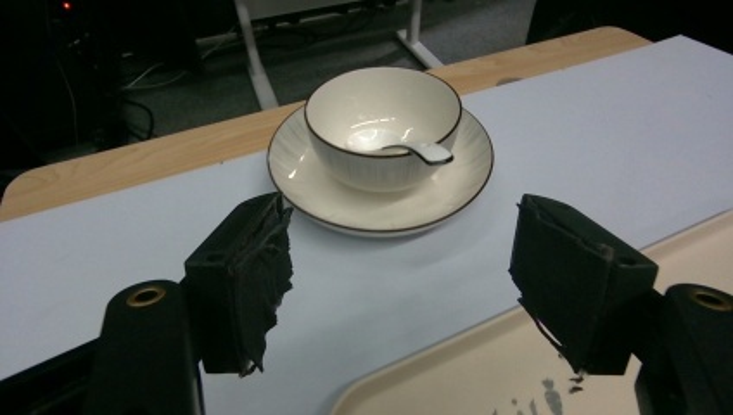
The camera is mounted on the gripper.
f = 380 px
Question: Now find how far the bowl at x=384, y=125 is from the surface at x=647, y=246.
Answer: 21.4 cm

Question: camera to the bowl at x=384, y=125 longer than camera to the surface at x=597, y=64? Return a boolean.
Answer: false

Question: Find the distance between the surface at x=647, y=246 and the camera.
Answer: 26.1 cm

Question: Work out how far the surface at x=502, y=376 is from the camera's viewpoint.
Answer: 21.2 cm

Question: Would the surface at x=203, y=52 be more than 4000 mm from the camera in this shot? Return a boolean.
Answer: false

